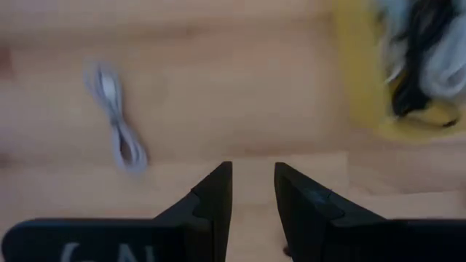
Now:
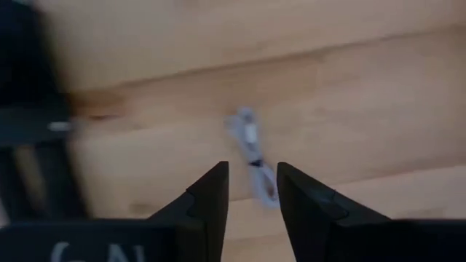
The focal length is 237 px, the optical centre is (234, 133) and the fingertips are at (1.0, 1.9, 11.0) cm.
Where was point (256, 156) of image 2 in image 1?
[113, 114]
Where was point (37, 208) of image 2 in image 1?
out of view
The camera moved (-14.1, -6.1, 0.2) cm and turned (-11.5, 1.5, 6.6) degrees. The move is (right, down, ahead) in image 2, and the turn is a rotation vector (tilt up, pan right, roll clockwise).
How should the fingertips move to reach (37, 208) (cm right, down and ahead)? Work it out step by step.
Match in image 1: out of view, so can't triangulate
Depth: about 25.0 cm
Right of the camera: about -21.1 cm
Down from the camera: about 8.1 cm
From the fingertips = (right, down, depth) - fingertips = (-21.1, 8.1, 25.0) - (1.0, 1.9, 11.0) = (-22.1, 6.2, 14.0) cm
Between the fingers? no
